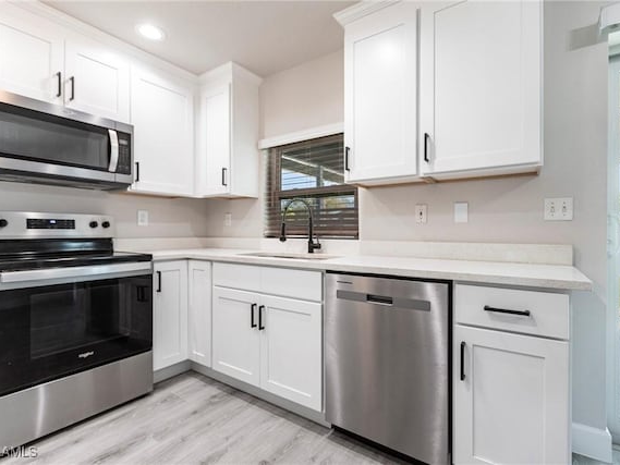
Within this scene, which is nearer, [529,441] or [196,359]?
[529,441]

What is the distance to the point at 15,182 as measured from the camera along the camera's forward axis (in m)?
2.00

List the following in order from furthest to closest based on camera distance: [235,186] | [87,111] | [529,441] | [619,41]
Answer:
[235,186], [87,111], [619,41], [529,441]

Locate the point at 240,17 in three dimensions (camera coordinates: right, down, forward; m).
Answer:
(-0.44, -1.34, 2.02)

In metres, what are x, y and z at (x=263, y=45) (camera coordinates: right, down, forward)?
(-0.34, -1.35, 2.33)

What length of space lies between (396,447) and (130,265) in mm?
1765

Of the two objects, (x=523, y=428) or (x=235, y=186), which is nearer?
(x=523, y=428)

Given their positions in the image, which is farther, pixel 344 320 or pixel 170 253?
pixel 170 253

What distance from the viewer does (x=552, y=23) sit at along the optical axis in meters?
1.60

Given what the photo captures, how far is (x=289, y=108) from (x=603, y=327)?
2.44 m

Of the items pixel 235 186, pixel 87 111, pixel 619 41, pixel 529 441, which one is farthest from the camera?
pixel 235 186

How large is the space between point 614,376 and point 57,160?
320 cm

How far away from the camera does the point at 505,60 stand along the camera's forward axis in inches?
57.6

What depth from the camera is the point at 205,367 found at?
2374 millimetres

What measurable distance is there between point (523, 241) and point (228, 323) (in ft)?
5.88

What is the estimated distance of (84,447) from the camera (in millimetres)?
1586

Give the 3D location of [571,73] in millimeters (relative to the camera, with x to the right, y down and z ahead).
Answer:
(1267, -771, 1565)

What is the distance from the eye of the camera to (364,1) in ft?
5.89

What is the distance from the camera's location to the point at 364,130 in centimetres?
186

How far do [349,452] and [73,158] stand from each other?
2.27 metres

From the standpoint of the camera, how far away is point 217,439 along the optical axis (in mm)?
1655

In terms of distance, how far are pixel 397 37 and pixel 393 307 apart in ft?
4.63

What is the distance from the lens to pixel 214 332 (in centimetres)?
222
